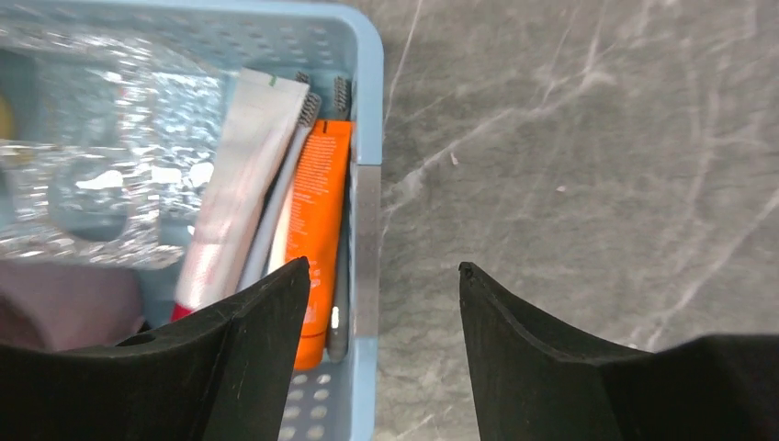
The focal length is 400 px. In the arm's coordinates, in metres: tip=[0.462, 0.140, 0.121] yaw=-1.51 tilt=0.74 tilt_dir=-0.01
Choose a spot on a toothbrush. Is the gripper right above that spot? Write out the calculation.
Toothbrush: pixel (276, 211)
Where the gripper would land: (380, 251)
Gap right in the image ≈ -0.061 m
Gap up in the image ≈ 0.012 m
Image right, in the arm's axes = (cos(yaw), sin(yaw)) = (cos(-1.51), sin(-1.51)) = (0.061, -0.998)
Image up, in the arm's axes = (-sin(yaw), cos(yaw)) = (0.998, 0.061)
Move = gap right × image right + gap up × image up = -0.061 × (0.061, -0.998) + 0.012 × (0.998, 0.061) = (0.008, 0.062) m
New position = tip + move = (0.462, 0.140) + (0.008, 0.062) = (0.470, 0.202) m
Distance to move = √(0.008² + 0.062²) = 0.063 m
Lined up (within 0.02 m)? 0.063 ≥ 0.02, so no
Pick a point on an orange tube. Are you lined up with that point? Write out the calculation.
Orange tube: pixel (320, 174)
Where the gripper would land: (380, 251)
Gap right in the image ≈ -0.033 m
Gap up in the image ≈ 0.034 m
Image right, in the arm's axes = (cos(yaw), sin(yaw)) = (cos(-1.51), sin(-1.51)) = (0.061, -0.998)
Image up, in the arm's axes = (-sin(yaw), cos(yaw)) = (0.998, 0.061)
Move = gap right × image right + gap up × image up = -0.033 × (0.061, -0.998) + 0.034 × (0.998, 0.061) = (0.032, 0.035) m
New position = tip + move = (0.462, 0.140) + (0.032, 0.035) = (0.494, 0.175) m
Distance to move = √(0.032² + 0.035²) = 0.047 m
Lined up (within 0.02 m)? 0.047 ≥ 0.02, so no
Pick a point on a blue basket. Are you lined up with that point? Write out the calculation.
Blue basket: pixel (320, 37)
Where the gripper would land: (380, 251)
Gap right in the image ≈ -0.027 m
Gap up in the image ≈ 0.099 m
Image right, in the arm's axes = (cos(yaw), sin(yaw)) = (cos(-1.51), sin(-1.51)) = (0.061, -0.998)
Image up, in the arm's axes = (-sin(yaw), cos(yaw)) = (0.998, 0.061)
Move = gap right × image right + gap up × image up = -0.027 × (0.061, -0.998) + 0.099 × (0.998, 0.061) = (0.097, 0.033) m
New position = tip + move = (0.462, 0.140) + (0.097, 0.033) = (0.559, 0.173) m
Distance to move = √(0.097² + 0.033²) = 0.102 m
Lined up (within 0.02 m)? 0.102 ≥ 0.02, so no
